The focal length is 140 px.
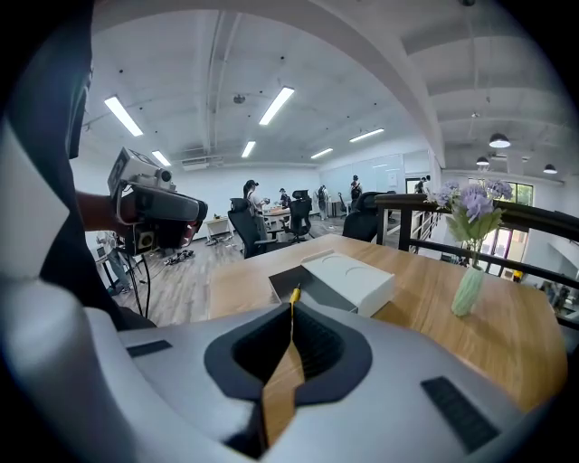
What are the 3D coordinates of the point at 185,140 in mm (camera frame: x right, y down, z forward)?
(-3144, -2763, 2915)

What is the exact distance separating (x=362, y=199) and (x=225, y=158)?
522.6 cm

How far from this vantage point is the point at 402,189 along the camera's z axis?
3616 millimetres

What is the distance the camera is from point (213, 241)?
412.4 centimetres

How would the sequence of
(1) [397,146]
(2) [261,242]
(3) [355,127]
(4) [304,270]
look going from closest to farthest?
(4) [304,270], (2) [261,242], (1) [397,146], (3) [355,127]

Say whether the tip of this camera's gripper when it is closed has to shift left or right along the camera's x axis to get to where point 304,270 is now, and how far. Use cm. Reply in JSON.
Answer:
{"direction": "right", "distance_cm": 4.5}

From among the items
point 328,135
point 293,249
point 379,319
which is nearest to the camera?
point 379,319

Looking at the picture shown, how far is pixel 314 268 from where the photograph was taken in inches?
15.84

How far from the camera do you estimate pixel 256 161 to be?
4876mm

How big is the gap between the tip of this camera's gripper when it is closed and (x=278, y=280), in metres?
0.289

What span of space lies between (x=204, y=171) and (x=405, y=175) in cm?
693.7

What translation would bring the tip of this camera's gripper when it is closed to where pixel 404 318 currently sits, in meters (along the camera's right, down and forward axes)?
(0.272, 0.145, 0.128)

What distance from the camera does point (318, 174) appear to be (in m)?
6.005

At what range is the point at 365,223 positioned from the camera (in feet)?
3.190

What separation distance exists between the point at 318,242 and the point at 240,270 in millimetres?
483

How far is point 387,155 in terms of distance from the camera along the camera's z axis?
3695 millimetres

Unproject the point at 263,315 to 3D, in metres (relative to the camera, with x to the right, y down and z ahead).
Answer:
(-0.019, 0.055, 0.085)

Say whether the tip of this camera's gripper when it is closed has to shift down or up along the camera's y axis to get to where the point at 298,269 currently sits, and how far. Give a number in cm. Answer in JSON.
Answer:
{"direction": "down", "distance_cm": 6.0}

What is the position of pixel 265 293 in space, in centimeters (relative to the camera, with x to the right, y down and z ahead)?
(-8.6, 19.2, 41.8)

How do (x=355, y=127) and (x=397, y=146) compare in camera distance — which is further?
(x=355, y=127)

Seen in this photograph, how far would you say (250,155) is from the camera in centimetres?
473.8

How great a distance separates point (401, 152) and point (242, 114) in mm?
4845

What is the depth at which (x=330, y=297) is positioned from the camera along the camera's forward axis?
0.282 m

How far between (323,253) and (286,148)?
6.013 meters

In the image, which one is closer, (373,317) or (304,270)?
(373,317)

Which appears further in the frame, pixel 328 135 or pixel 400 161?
pixel 328 135

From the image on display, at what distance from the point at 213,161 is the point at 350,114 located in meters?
4.726
